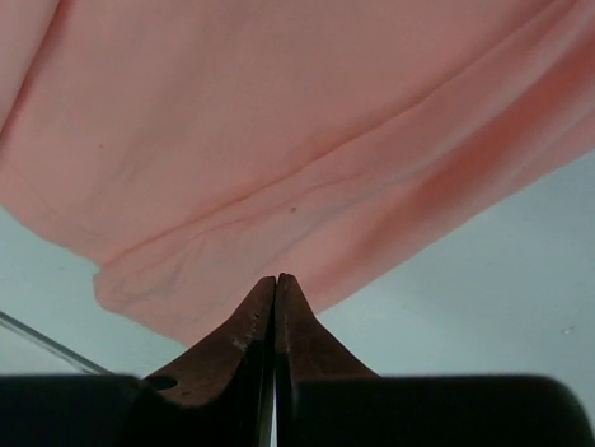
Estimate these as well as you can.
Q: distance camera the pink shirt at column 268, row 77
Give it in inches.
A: It's roughly 7.3 inches from the lens.
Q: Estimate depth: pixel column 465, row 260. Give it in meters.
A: Roughly 0.225 meters.
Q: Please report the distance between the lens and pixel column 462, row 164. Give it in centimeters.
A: Pixel column 462, row 164 sits about 18.9 centimeters away.
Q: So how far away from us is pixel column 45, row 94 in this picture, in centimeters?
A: Depth: 20.9 centimeters.
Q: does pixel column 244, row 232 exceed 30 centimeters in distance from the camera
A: no
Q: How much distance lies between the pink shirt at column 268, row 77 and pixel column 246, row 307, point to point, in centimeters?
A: That's roughly 10.1 centimeters.
